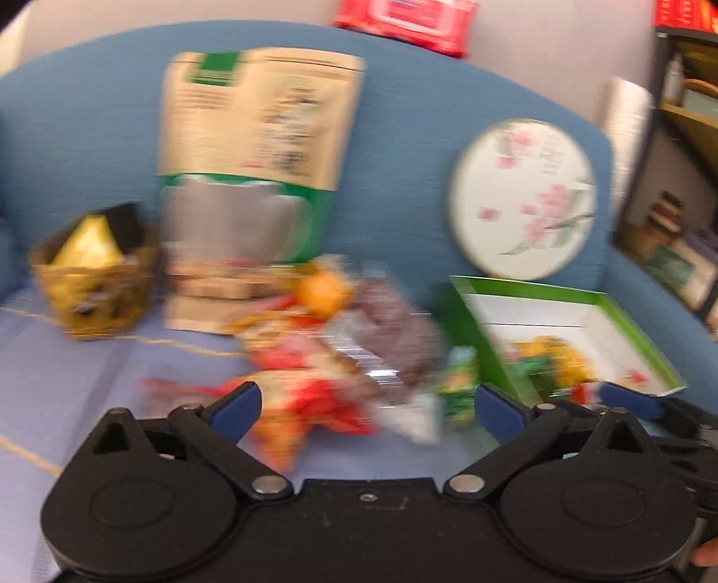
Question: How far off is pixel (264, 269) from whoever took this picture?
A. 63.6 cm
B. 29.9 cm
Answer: B

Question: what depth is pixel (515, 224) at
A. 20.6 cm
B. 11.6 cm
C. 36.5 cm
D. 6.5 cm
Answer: C

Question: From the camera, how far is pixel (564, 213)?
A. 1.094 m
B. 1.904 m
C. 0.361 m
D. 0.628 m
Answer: C

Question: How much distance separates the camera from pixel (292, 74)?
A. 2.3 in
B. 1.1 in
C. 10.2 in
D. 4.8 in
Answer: C

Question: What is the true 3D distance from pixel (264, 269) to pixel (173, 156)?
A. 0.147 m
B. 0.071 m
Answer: A

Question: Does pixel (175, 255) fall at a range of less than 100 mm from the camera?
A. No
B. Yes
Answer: A

